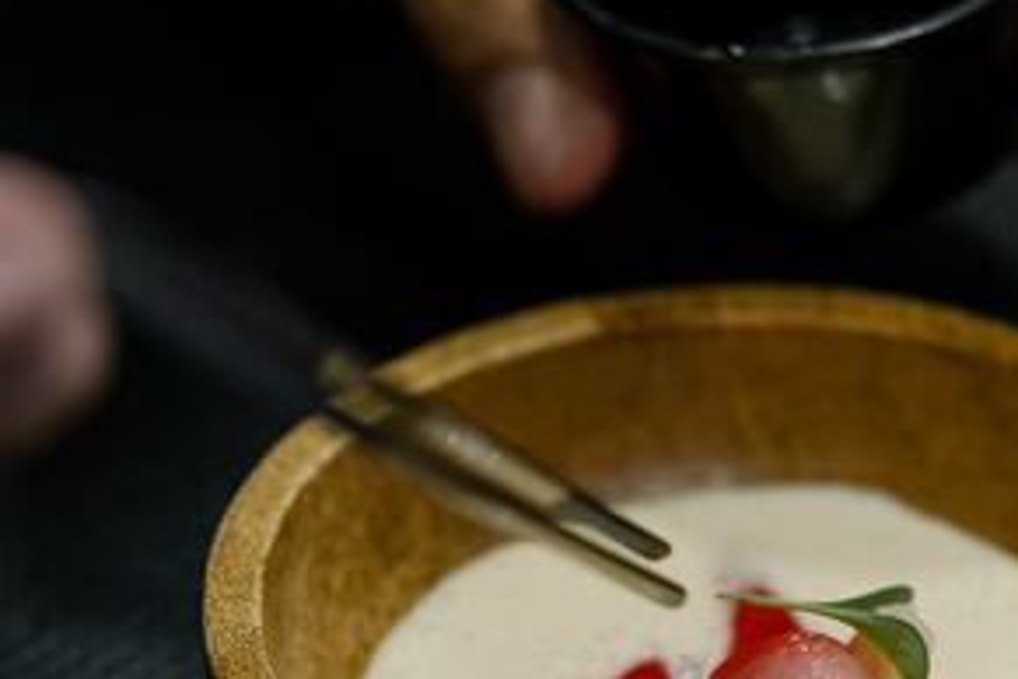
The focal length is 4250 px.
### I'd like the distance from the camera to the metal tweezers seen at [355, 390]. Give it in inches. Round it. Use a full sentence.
Along the camera's viewing axis, the metal tweezers seen at [355, 390] is 19 in out.

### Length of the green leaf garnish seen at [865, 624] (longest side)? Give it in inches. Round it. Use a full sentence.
Measured end to end, the green leaf garnish seen at [865, 624] is approximately 1 in.

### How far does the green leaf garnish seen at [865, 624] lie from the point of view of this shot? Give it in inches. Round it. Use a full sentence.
The green leaf garnish seen at [865, 624] sits 18 in from the camera.

